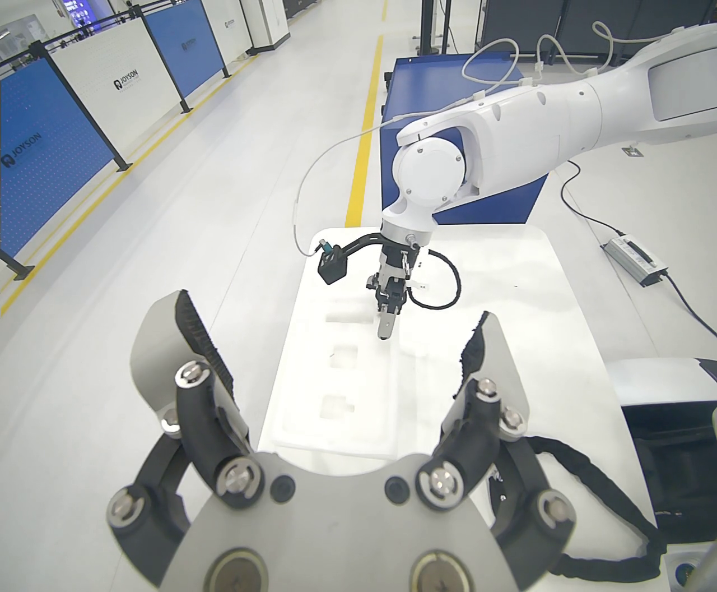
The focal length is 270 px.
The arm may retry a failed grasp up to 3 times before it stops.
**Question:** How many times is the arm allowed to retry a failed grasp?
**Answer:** It is allowed to retry up to 3 times.

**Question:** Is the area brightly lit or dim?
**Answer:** The area is brightly lit, with the white floor and table looking very bright.

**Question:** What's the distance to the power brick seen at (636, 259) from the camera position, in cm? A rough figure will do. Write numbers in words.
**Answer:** One hundred twenty centimetres.

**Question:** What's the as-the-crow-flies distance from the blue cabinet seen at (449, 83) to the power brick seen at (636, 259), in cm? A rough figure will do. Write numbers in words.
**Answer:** One hundred twenty-six centimetres.

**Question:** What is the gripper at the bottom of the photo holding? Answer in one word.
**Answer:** Nothing

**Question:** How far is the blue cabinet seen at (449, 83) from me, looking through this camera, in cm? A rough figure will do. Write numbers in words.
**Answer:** Seventy-seven centimetres.

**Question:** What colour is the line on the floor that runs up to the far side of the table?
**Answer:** The line on the floor is yellow.

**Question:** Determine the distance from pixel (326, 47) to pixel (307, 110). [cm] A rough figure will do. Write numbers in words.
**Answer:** Two hundred seventy-six centimetres.

